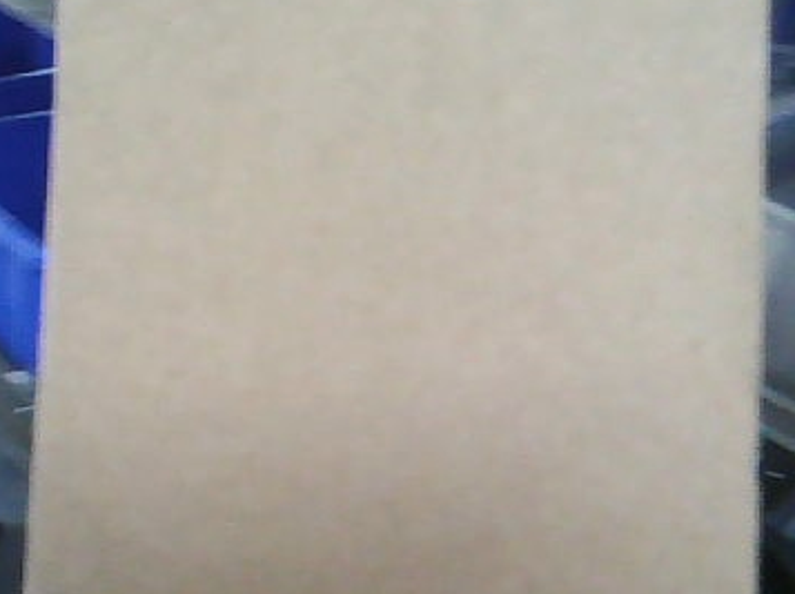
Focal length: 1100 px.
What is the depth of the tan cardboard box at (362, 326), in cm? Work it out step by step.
Physical span ≈ 5.1 cm
Edge pixels: (45, 319), (759, 335)
Span in the image = √((759 − 45)² + (335 − 319)²) = 714 px
Distance = focal length × physical span ÷ span in the image = 1100 × 5.1 ÷ 714 = 7.9 cm
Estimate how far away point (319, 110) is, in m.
0.074
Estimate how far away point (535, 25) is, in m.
0.075
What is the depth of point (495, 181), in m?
0.075
